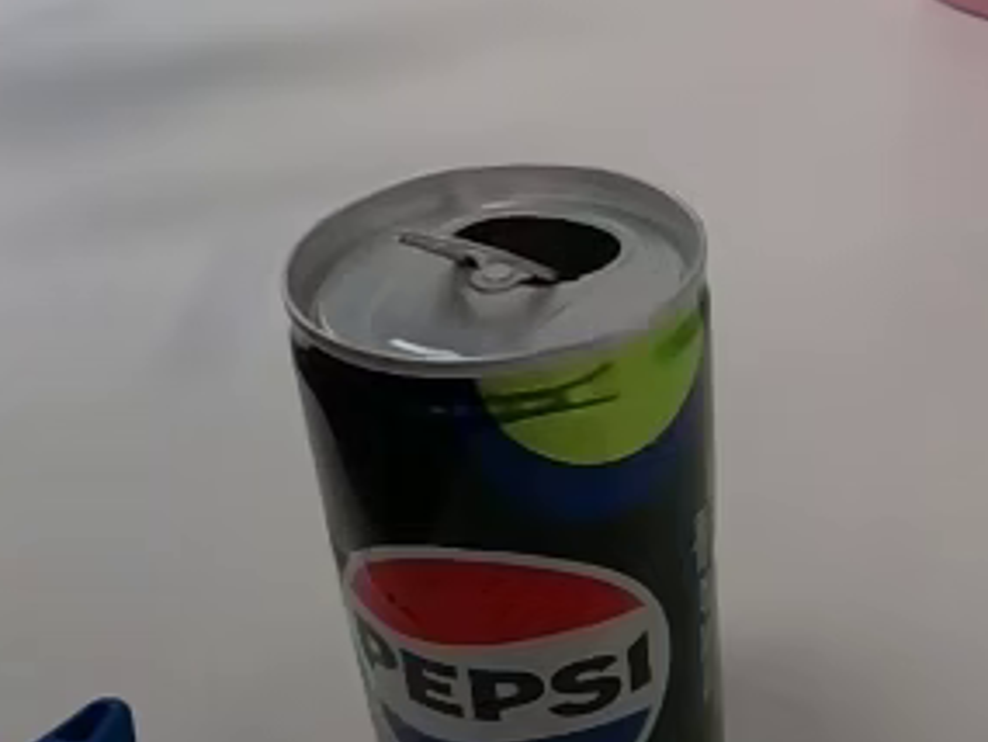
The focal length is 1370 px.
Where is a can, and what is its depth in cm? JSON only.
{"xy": [511, 435], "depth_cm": 15.2}
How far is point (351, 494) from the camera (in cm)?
16.3
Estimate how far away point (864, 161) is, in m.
0.438
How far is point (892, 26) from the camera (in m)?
0.549
